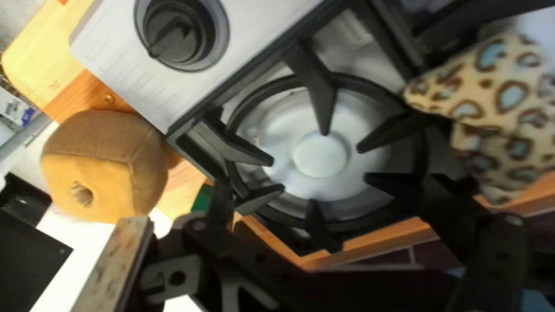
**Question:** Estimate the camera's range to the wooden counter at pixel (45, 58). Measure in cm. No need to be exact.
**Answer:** 22 centimeters

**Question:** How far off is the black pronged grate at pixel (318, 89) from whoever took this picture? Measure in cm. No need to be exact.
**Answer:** 16 centimeters

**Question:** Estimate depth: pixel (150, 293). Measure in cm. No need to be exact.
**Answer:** 9 centimeters

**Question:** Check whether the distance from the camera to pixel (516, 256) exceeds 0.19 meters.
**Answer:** no

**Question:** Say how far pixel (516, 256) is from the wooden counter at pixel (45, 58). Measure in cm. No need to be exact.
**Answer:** 26 centimeters

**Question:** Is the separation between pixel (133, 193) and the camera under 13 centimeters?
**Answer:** no

